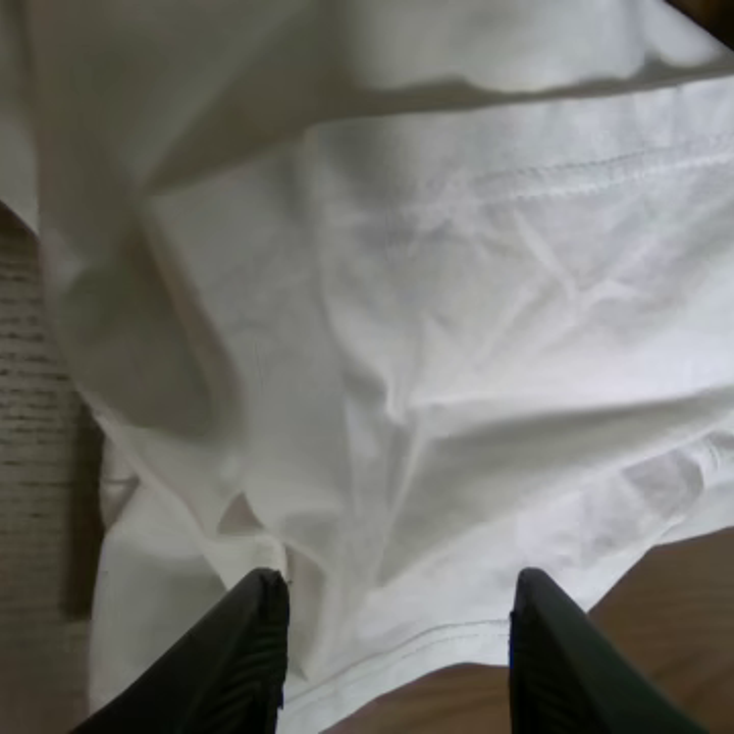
**Question:** How far must the jaws travel forward to reach the level of the cloth at (512,308) in centimeters?
**Answer:** 8.6 centimeters

**Question:** Do the fingers need to come up or go down in the wrist cam's view to aim at the cloth at (512,308)?
**Answer:** up

**Question:** Before grasping the cloth at (512,308), does the gripper need to go left? Reply YES or NO.
**Answer:** NO

